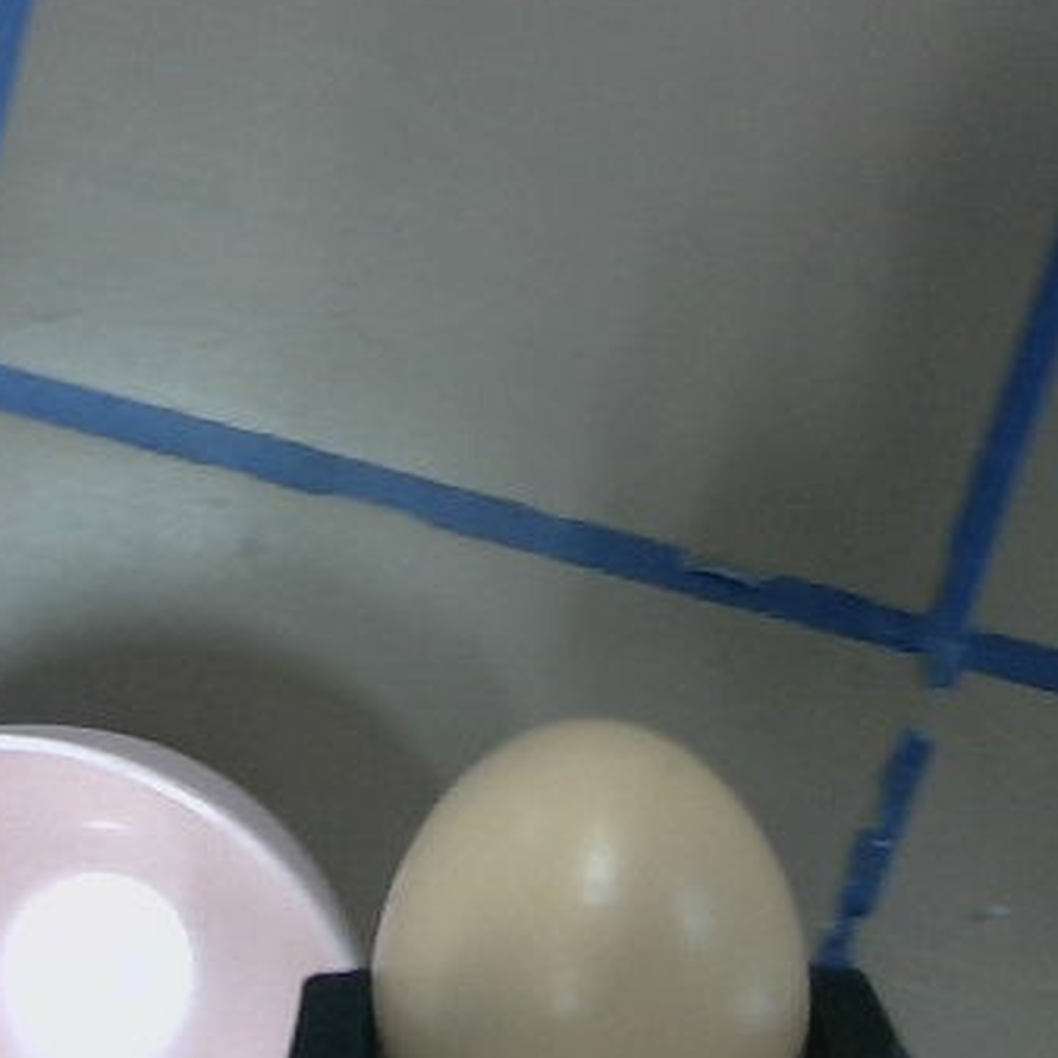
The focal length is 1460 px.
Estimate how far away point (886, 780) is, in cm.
33.4
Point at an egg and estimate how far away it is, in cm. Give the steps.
Position in the image: (588, 943)
Edges: (375, 1003), (805, 1003)
Span in the image = 805 - 375 = 430 px
Real span: about 4.3 cm
Distance from the camera = focal length * real span / span in the image = 1460 * 4.3 / 430 = 14.6 cm
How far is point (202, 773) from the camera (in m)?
0.29
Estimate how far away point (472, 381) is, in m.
0.32
